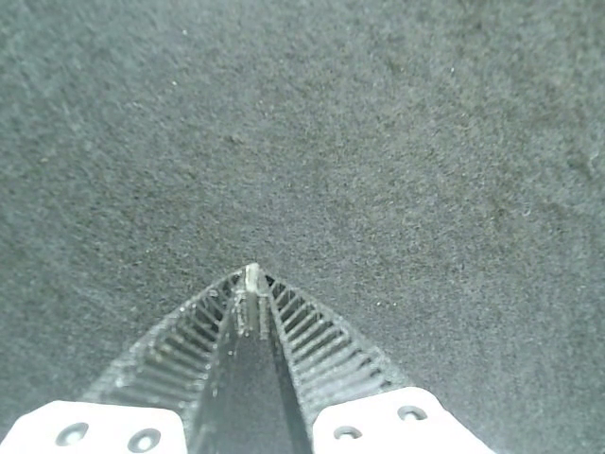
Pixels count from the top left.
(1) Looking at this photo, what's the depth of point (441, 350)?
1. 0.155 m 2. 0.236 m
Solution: 1.
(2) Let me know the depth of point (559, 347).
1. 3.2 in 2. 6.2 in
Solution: 2.
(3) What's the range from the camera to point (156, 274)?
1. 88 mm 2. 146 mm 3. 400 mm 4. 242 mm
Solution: 2.
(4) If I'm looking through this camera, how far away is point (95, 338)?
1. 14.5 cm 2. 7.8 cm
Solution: 1.
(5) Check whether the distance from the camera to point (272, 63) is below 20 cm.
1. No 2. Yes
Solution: 2.
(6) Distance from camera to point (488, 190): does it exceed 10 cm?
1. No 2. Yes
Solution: 2.
